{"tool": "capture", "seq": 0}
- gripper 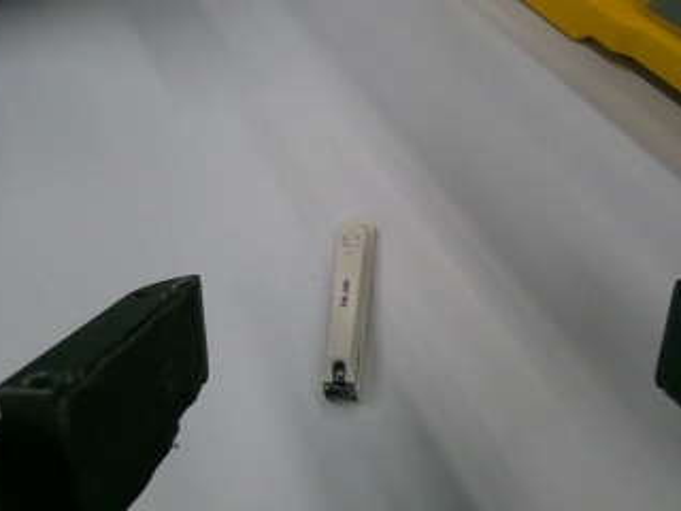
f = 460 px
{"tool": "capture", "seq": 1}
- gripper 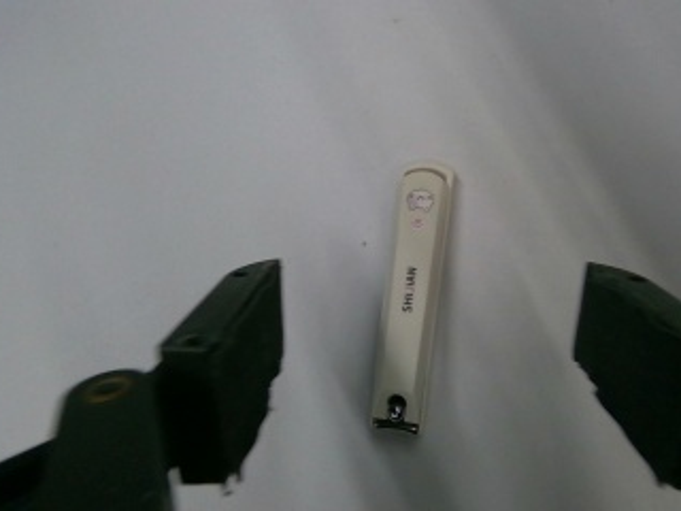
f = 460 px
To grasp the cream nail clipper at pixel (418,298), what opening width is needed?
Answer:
1.2 cm
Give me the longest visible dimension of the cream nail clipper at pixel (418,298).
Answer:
6.8 cm
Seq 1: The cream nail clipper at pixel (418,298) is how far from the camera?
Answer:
11.3 cm
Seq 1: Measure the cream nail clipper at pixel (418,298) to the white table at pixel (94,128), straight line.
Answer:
12.2 cm
